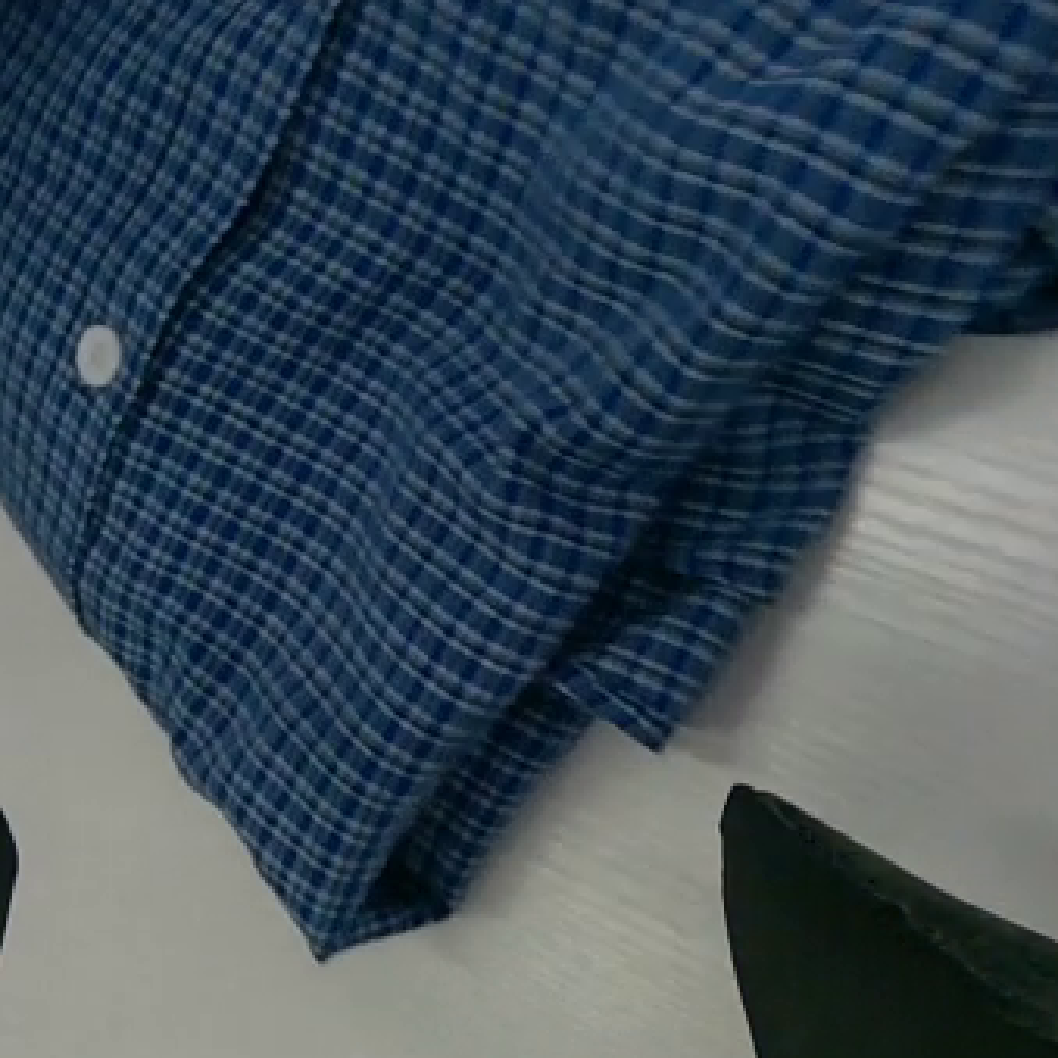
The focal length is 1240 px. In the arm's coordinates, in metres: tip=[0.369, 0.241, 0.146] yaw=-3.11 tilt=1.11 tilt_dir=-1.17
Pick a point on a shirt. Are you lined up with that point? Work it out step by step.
Shirt: pixel (416, 298)
Spot straight below the gripper: (717, 815)
Error right in the image ≈ -0.037 m
Error up in the image ≈ 0.097 m
Image right, in the arm's axes = (cos(yaw), sin(yaw)) = (cos(-3.11), sin(-3.11)) = (-1.000, -0.032)
Image up, in the arm's axes = (-sin(yaw), cos(yaw)) = (0.032, -1.000)
Move = error right × image right + error up × image up = -0.037 × (-1.000, -0.032) + 0.097 × (0.032, -1.000) = (0.040, -0.096) m
Target = tip + move = (0.369, 0.241) + (0.040, -0.096) = (0.409, 0.145) m
Distance to move = √(0.040² + (-0.096)²) = 0.104 m
Lined up (within 0.02 m)? 0.104 ≥ 0.02, so no
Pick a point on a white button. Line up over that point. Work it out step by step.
White button: pixel (98, 357)
Spot straight below the gripper: (717, 815)
Error right in the image ≈ -0.110 m
Error up in the image ≈ 0.098 m
Image right, in the arm's axes = (cos(yaw), sin(yaw)) = (cos(-3.11), sin(-3.11)) = (-1.000, -0.032)
Image up, in the arm's axes = (-sin(yaw), cos(yaw)) = (0.032, -1.000)
Move = error right × image right + error up × image up = -0.110 × (-1.000, -0.032) + 0.098 × (0.032, -1.000) = (0.113, -0.094) m
Target = tip + move = (0.369, 0.241) + (0.113, -0.094) = (0.482, 0.147) m
Distance to move = √(0.113² + (-0.094)²) = 0.147 m
Lined up to begin with (within 0.02 m)? 0.147 ≥ 0.02, so no
